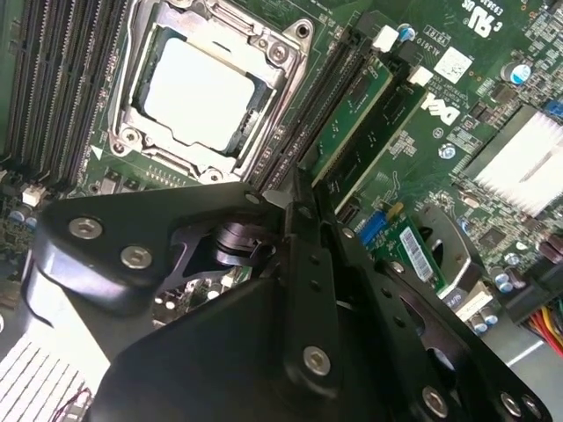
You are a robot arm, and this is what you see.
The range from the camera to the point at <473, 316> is 236 millimetres.
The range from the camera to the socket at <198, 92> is 159 millimetres.
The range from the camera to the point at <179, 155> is 178 millimetres.
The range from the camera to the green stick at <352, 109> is 156 millimetres.
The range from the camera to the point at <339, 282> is 109 millimetres.
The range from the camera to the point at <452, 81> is 160 millimetres.
